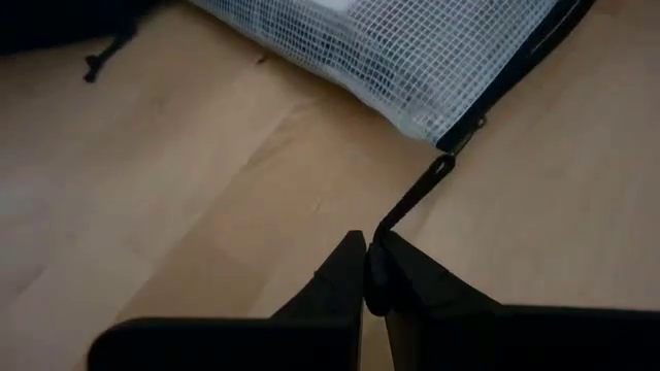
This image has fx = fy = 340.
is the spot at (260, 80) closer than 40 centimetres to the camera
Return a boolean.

true

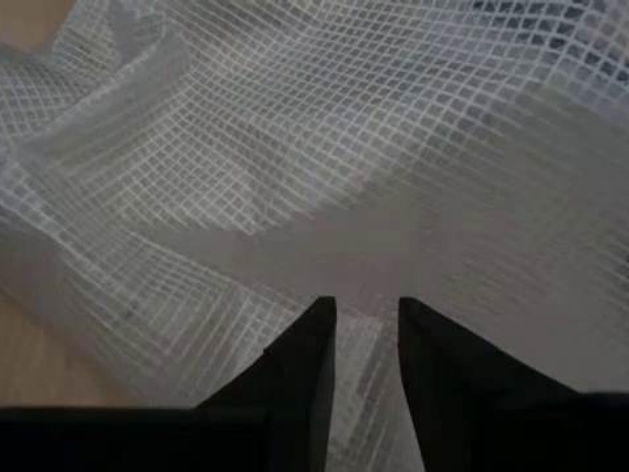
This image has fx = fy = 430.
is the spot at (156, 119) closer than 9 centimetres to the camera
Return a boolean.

false

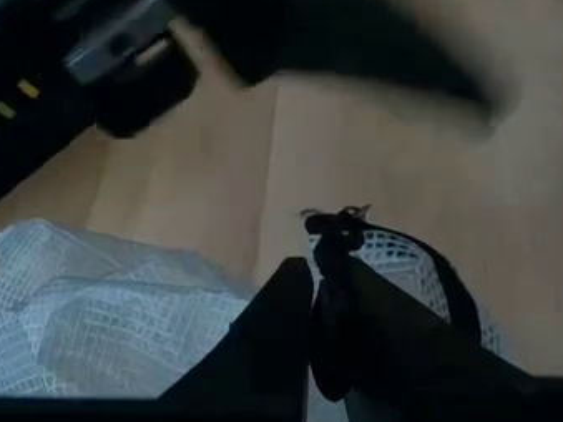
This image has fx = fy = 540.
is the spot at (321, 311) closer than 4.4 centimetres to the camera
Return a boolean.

false

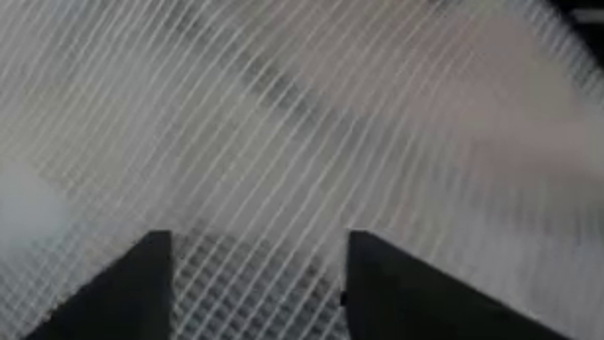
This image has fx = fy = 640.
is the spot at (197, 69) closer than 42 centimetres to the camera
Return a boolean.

true

